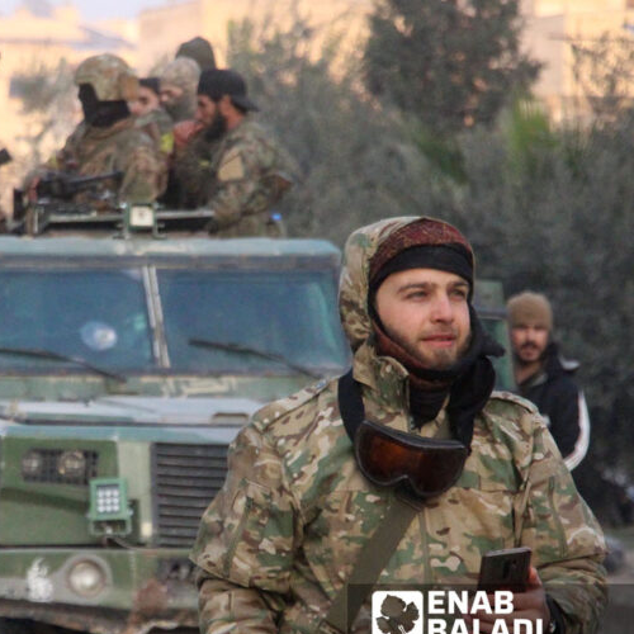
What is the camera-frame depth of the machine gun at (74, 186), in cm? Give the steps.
Edge pixels: (34, 187), (118, 186)
True size across the line of sight ≈ 35.8 cm
Apparent size = √((118 - 34)² + (187 - 186)²) = 84 px
Focal length ≈ 4580 px
Depth = focal length × true size / apparent size = 4580 × 35.8 / 84 = 1952.0 cm
